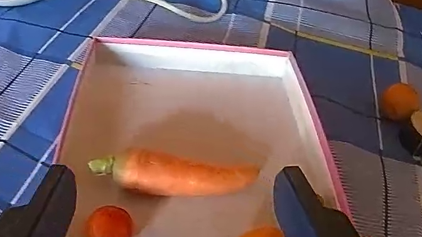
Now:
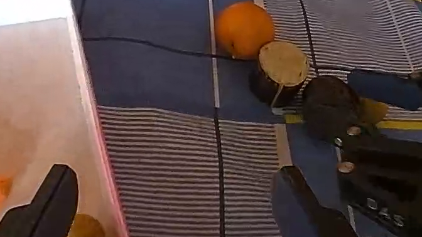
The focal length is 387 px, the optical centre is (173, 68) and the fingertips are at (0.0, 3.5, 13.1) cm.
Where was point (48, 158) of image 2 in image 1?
[280, 161]
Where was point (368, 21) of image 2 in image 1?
out of view
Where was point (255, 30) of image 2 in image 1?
[409, 101]
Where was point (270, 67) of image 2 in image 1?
[418, 126]
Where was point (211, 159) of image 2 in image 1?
[380, 181]
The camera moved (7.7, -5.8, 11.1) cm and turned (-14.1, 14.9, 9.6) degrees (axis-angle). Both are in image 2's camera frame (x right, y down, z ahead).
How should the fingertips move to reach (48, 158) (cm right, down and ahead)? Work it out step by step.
Same point in image 1: (280, 161)
Lens distortion: too large to triangulate
Estimated depth ≈ 19.7 cm
Right of the camera ≈ -6.7 cm
Down from the camera ≈ 4.9 cm
From the fingertips = (right, down, depth) − fingertips = (-6.7, 4.9, 19.7) − (0.0, 3.5, 13.1) = (-6.7, 1.4, 6.6) cm
Between the fingers? no
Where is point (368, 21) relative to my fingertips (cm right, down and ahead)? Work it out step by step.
Same point in image 1: out of view, so can't triangulate
Estimated depth ≈ 31.3 cm
Right of the camera ≈ 17.5 cm
Down from the camera ≈ -4.2 cm
From the fingertips = (right, down, depth) − fingertips = (17.5, -4.2, 31.3) − (0.0, 3.5, 13.1) = (17.5, -7.7, 18.2) cm
Between the fingers? no
